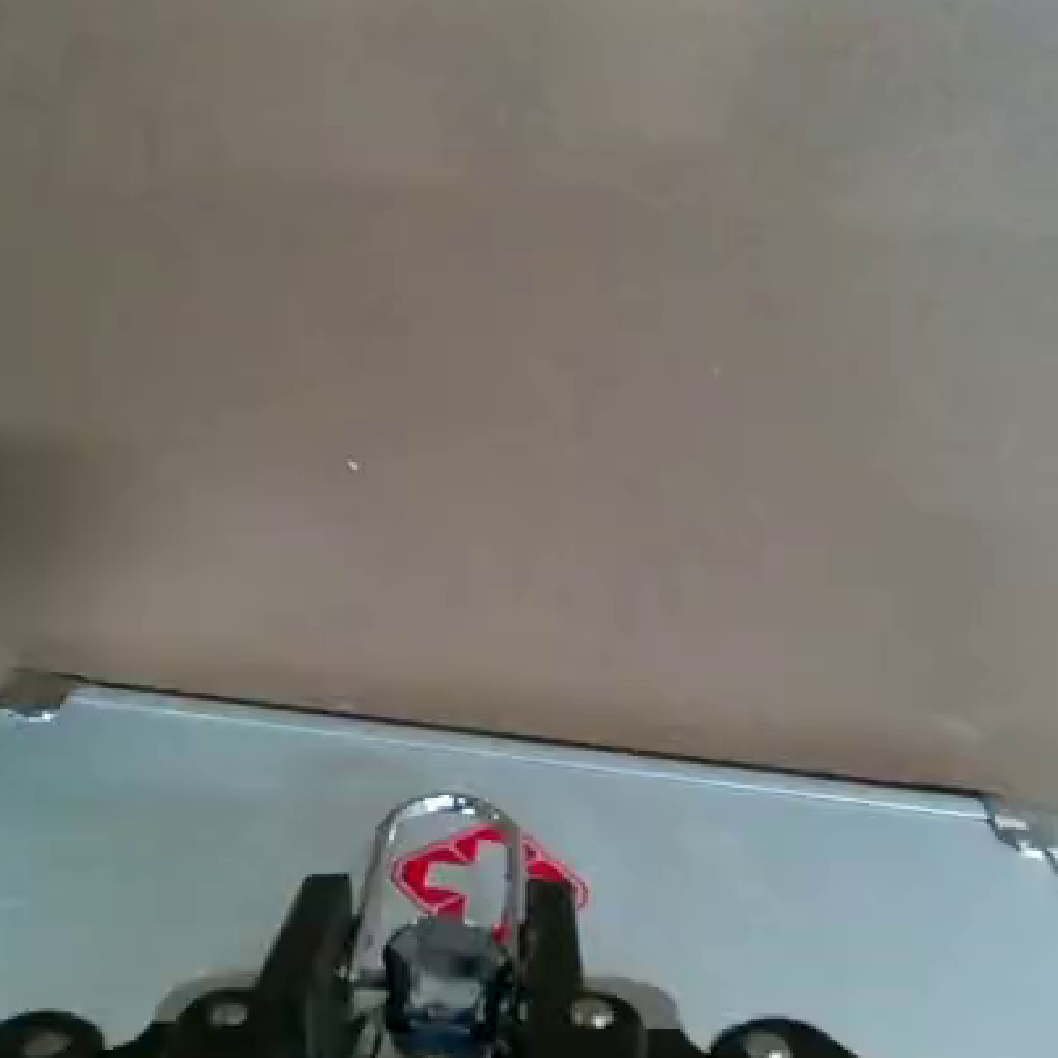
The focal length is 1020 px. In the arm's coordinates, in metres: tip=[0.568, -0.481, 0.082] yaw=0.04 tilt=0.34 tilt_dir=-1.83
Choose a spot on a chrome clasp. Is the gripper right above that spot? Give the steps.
Chrome clasp: at (442, 878)
Where the gripper would land: (441, 932)
Error right in the image ≈ -0.004 m
Error up in the image ≈ -0.010 m (measured in the arm's xy plane; from this camera angle, the point appears above the landing spot)
Image right, in the arm's axes = (cos(yaw), sin(yaw)) = (cos(0.04), sin(0.04)) = (0.999, 0.040)
Image up, in the arm's axes = (-sin(yaw), cos(yaw)) = (-0.040, 0.999)
Move = error right * image right + error up * image up = -0.004 * (0.999, 0.040) + (-0.010) * (-0.040, 0.999) = (-0.004, -0.010) m
New position = tip + move = (0.568, -0.481) + (-0.004, -0.010) = (0.564, -0.491) m
Length of the move = sqrt((-0.004)^2 + (-0.010)^2) = 0.011 m
Lined up (within 0.02 m)? 0.011 < 0.02, so yes
